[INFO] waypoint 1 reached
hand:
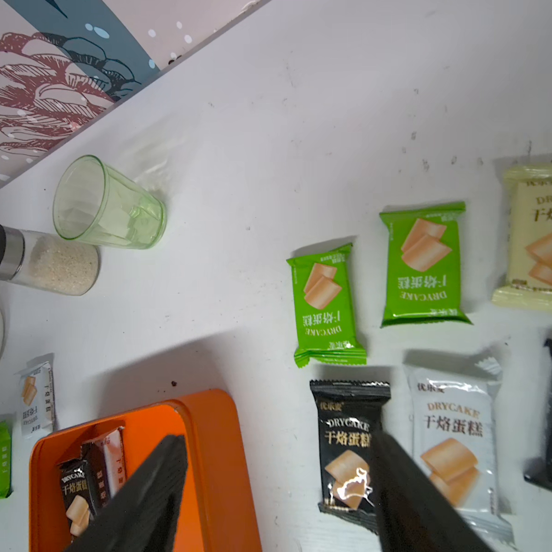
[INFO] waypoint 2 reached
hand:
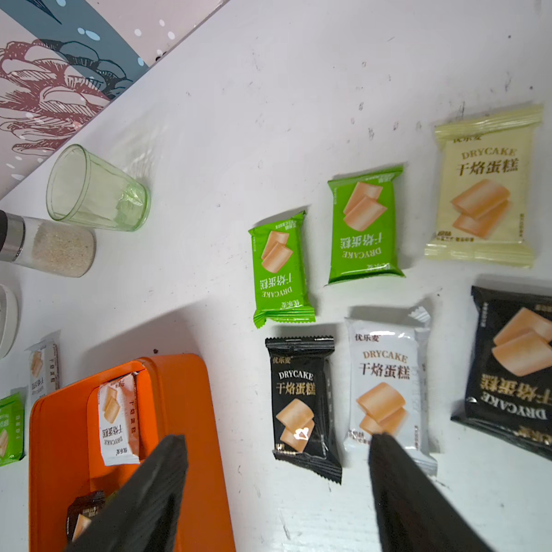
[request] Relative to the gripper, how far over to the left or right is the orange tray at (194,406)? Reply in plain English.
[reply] Approximately 6.6 cm left.
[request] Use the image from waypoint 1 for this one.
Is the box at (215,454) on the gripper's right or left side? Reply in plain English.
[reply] The box at (215,454)? left.
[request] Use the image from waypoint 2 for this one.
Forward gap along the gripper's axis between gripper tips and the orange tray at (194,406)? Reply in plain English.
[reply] 11.9 cm ahead.
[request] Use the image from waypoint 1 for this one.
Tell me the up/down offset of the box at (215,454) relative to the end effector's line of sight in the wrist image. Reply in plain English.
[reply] A correction of 11.8 cm down.
